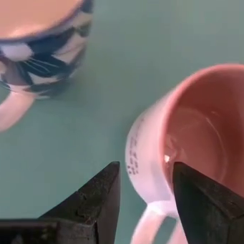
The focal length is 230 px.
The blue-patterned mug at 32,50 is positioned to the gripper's left.
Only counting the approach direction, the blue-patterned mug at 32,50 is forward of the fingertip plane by 7 mm.
